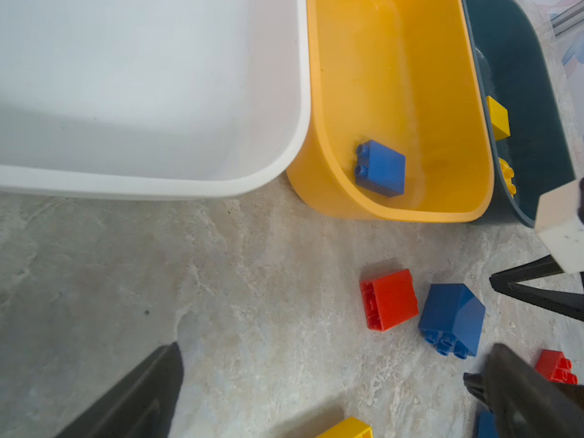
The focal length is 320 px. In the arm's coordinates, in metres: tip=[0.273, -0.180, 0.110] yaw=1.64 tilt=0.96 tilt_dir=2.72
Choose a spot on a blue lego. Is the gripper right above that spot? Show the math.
Blue lego: pixel (451, 322)
Going straight down, the gripper lands at: (227, 335)
Error right in the picture ~ 0.154 m
Error up in the picture ~ 0.000 m
Picture right, in the arm's axes = (cos(yaw), sin(yaw)) = (cos(1.64), sin(1.64)) = (-0.069, 0.998)
Picture up, in the arm's axes = (-sin(yaw), cos(yaw)) = (-0.998, -0.069)
Move = error right * picture right + error up * picture up = 0.154 * (-0.069, 0.998) + 0.000 * (-0.998, -0.069) = (-0.011, 0.154) m
Target = tip + move = (0.273, -0.180) + (-0.011, 0.154) = (0.262, -0.026) m
Distance to move = sqrt((-0.011)**2 + 0.154**2) = 0.154 m
Lined up (within 0.02 m)? 0.154 >= 0.02, so no
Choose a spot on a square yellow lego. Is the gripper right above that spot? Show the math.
Square yellow lego: pixel (501, 114)
Going straight down, the gripper lands at: (227, 335)
Error right in the picture ~ 0.267 m
Error up in the picture ~ 0.194 m
Picture right, in the arm's axes = (cos(yaw), sin(yaw)) = (cos(1.64), sin(1.64)) = (-0.069, 0.998)
Picture up, in the arm's axes = (-sin(yaw), cos(yaw)) = (-0.998, -0.069)
Move = error right * picture right + error up * picture up = 0.267 * (-0.069, 0.998) + 0.194 * (-0.998, -0.069) = (-0.212, 0.253) m
Target = tip + move = (0.273, -0.180) + (-0.212, 0.253) = (0.061, 0.073) m
Distance to move = sqrt((-0.212)**2 + 0.253**2) = 0.330 m
Lined up (within 0.02 m)? 0.330 >= 0.02, so no
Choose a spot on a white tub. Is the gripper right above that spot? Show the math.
White tub: pixel (99, 36)
Going straight down, the gripper lands at: (227, 335)
Error right in the picture ~ -0.085 m
Error up in the picture ~ 0.141 m
Picture right, in the arm's axes = (cos(yaw), sin(yaw)) = (cos(1.64), sin(1.64)) = (-0.069, 0.998)
Picture up, in the arm's axes = (-sin(yaw), cos(yaw)) = (-0.998, -0.069)
Move = error right * picture right + error up * picture up = -0.085 * (-0.069, 0.998) + 0.141 * (-0.998, -0.069) = (-0.135, -0.095) m
Target = tip + move = (0.273, -0.180) + (-0.135, -0.095) = (0.138, -0.275) m
Distance to move = sqrt((-0.135)**2 + (-0.095)**2) = 0.165 m
Lined up (within 0.02 m)? 0.165 >= 0.02, so no
